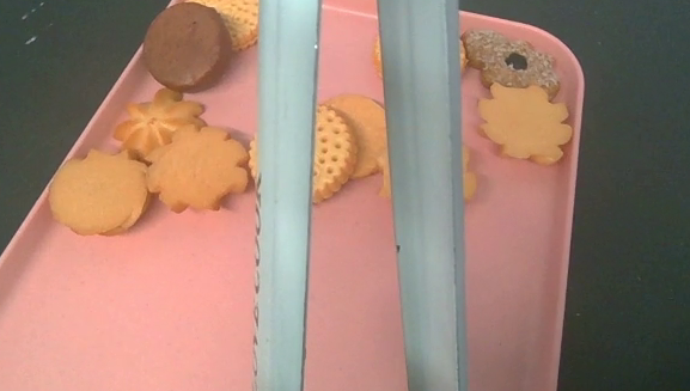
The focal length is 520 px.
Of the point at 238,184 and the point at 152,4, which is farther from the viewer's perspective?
the point at 152,4

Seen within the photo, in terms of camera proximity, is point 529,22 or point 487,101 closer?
point 487,101

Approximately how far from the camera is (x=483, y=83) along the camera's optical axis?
0.253 meters

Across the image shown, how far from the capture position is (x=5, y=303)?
211mm

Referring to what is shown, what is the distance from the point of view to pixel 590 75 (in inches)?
10.34

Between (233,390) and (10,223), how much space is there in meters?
0.128

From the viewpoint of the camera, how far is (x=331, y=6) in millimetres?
283

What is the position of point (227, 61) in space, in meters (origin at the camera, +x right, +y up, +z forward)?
(-0.058, 0.066, 0.253)

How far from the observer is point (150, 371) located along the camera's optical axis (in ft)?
0.655

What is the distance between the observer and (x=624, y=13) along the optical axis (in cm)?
28.3

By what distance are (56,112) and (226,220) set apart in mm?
112

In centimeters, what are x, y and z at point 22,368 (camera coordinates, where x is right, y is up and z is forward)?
(-12.3, -6.6, 20.1)

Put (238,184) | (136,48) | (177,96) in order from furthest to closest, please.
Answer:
(136,48)
(177,96)
(238,184)

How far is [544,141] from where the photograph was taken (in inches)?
8.91

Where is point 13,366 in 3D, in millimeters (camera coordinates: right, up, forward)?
(-126, -65, 201)

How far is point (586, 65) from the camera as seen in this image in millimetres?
265

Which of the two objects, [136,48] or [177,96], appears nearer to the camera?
[177,96]

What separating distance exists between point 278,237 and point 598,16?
28.4 cm

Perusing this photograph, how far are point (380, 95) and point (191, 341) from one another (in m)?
0.140

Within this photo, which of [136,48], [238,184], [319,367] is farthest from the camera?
[136,48]

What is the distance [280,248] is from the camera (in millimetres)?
66

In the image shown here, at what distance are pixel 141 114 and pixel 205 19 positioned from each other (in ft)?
0.179

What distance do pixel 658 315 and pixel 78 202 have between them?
0.787 feet
